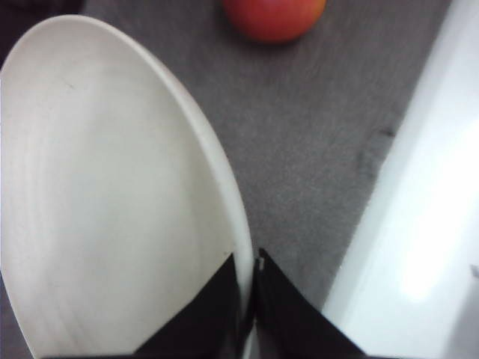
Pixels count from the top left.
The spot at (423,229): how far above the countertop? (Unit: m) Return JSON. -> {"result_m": 0.000}
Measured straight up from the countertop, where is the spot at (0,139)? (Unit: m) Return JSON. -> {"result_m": 0.098}
